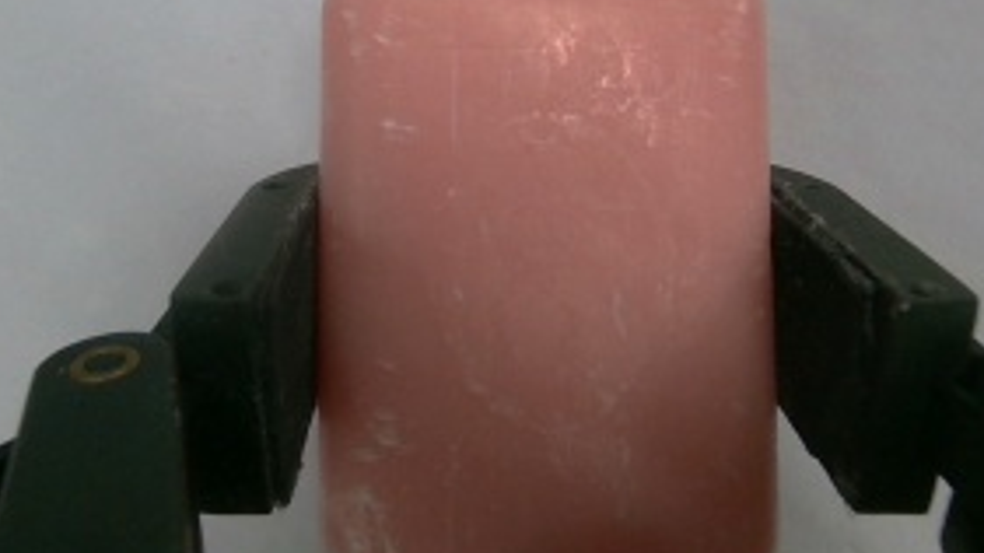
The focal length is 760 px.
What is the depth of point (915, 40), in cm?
13.0
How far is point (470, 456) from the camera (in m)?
0.080
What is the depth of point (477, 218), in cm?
8.1
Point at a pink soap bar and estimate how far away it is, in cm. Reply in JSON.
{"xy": [544, 344], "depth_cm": 8.1}
